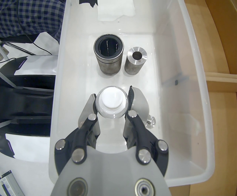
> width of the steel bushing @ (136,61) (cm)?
3.5 cm
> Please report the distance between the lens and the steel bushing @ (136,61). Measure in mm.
164 mm
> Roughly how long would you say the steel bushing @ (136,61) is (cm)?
5.9 cm
